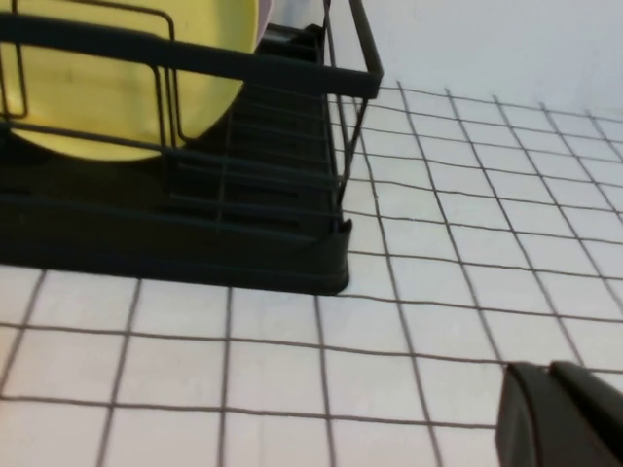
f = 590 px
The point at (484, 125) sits 55.5 cm from the camera.
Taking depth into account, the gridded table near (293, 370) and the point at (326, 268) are 6.9 cm apart.
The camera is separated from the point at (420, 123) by 53.7 cm.
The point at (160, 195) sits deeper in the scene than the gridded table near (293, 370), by 5.2 cm.
